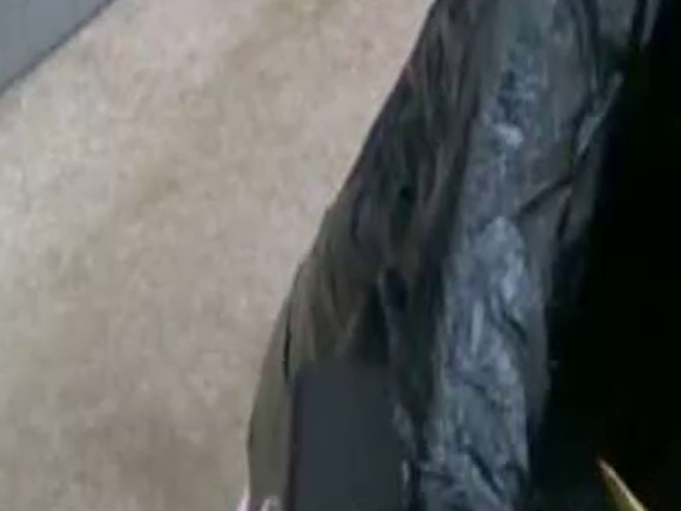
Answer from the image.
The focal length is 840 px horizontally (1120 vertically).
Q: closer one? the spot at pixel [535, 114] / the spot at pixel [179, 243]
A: the spot at pixel [535, 114]
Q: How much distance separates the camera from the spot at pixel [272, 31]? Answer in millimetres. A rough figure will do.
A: ~660 millimeters
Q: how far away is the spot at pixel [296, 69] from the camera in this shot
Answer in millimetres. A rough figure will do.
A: ~645 millimeters
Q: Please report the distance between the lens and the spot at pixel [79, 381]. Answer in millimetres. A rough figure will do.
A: ~490 millimeters
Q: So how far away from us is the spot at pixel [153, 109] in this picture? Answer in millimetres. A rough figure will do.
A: ~603 millimeters
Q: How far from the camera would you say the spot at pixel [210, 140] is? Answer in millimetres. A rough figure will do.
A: ~597 millimeters
